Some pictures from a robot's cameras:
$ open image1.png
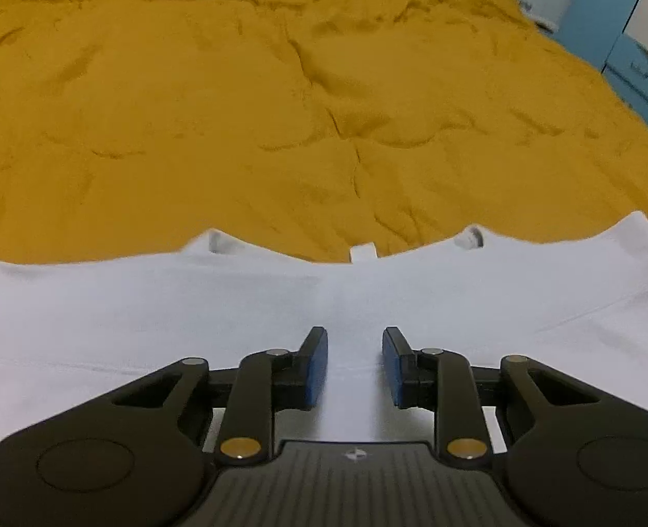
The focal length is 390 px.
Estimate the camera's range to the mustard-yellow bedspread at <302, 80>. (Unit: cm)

33

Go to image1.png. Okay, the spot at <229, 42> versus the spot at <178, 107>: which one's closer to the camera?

spot at <178, 107>

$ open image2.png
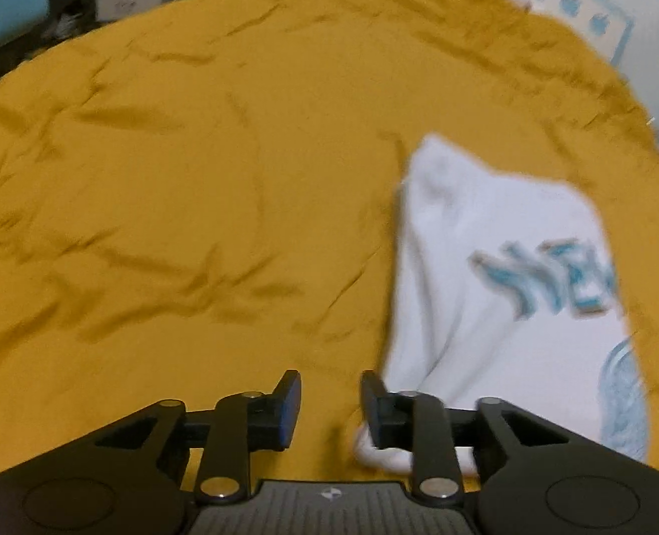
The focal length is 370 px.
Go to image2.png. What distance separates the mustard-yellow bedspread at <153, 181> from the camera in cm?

27

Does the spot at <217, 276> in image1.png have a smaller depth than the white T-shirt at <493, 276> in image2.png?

yes

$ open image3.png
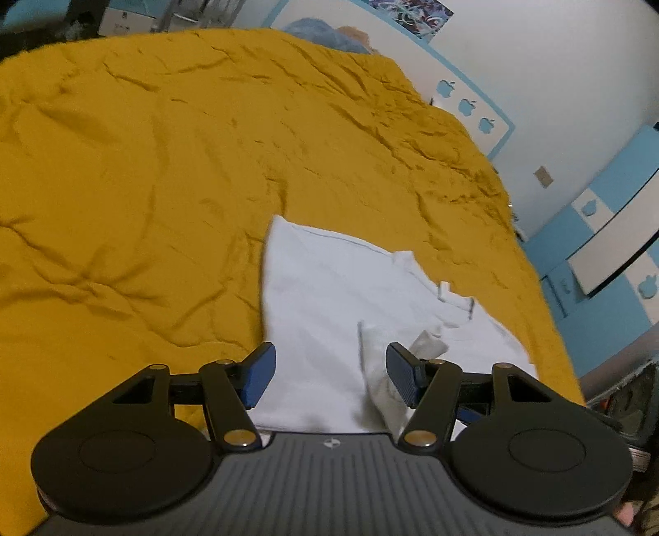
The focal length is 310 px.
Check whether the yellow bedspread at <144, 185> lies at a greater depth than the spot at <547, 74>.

no

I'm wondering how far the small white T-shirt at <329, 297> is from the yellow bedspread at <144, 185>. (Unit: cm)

22

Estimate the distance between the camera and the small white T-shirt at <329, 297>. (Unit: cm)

31

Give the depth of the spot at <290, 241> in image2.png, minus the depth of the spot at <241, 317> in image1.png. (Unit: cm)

11

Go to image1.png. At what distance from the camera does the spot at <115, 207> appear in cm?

21

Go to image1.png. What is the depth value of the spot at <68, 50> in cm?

34

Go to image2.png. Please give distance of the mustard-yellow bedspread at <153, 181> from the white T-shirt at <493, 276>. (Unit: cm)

27

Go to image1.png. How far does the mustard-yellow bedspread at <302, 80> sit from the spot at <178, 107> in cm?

12

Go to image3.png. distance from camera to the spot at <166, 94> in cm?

37

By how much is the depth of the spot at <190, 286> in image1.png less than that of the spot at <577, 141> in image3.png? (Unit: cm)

136

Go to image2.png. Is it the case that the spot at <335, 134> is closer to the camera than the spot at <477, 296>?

no

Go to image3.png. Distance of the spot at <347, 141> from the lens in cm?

69

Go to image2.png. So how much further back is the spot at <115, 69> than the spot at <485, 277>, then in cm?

12

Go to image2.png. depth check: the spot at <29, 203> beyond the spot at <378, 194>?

no

